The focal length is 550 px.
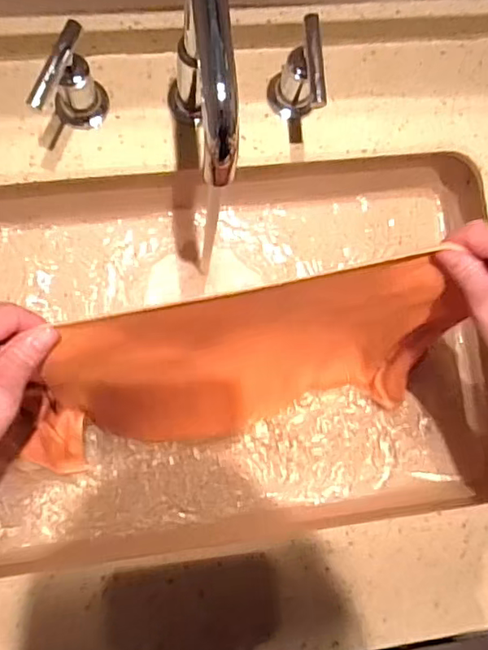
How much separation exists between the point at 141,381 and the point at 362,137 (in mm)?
326

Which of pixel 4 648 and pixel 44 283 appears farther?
pixel 44 283

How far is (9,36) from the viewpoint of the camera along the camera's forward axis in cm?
48.0

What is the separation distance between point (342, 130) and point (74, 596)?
0.500 metres

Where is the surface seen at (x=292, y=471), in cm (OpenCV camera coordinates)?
(5.4, 16.5, 62.3)

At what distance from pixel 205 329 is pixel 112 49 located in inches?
10.92

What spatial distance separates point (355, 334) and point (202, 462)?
0.726ft

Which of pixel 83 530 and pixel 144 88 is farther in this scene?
pixel 83 530

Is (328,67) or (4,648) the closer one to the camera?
(4,648)

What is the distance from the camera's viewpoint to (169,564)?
1.621 feet

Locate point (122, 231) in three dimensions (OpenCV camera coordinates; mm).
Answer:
(-138, -106, 616)

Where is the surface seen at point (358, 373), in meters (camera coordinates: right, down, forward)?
(0.130, 0.055, 0.623)

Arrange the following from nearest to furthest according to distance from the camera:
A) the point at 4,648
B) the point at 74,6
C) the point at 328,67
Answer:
the point at 4,648, the point at 328,67, the point at 74,6

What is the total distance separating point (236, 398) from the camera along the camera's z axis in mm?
601

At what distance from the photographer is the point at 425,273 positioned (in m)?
0.443

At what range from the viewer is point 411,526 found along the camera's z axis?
52.1 cm

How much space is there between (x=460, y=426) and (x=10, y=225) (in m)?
0.568

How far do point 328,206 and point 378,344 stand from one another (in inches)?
7.43

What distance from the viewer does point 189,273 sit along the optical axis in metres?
0.627

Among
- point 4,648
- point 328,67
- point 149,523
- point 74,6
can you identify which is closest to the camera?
point 4,648

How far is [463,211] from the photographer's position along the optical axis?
626 millimetres

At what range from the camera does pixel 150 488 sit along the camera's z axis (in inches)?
23.76

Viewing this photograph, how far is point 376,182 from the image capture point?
64.7cm
